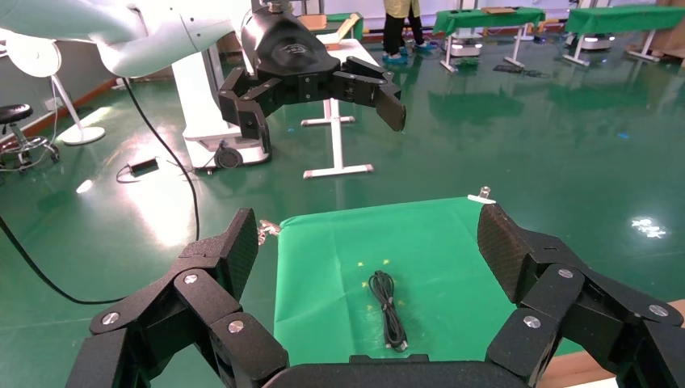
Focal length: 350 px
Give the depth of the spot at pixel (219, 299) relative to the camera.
3.6 inches.
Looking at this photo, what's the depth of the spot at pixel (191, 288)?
3.8 inches.
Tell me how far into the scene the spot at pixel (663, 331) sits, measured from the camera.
3.2 inches.
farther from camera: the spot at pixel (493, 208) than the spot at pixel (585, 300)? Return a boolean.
True
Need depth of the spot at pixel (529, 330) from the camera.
3.1 inches.
